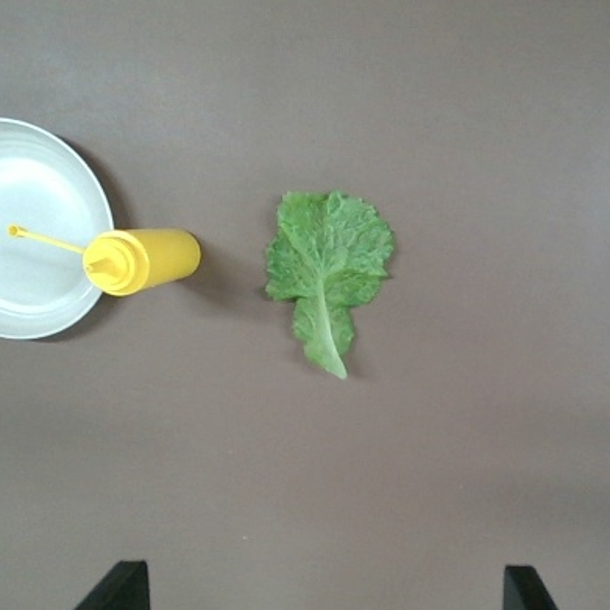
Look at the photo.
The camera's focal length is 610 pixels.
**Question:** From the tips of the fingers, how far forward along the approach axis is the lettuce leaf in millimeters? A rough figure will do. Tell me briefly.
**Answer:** Around 414 mm forward.

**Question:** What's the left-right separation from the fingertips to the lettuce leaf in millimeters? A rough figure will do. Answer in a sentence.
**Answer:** I'd say 23 mm to the left.

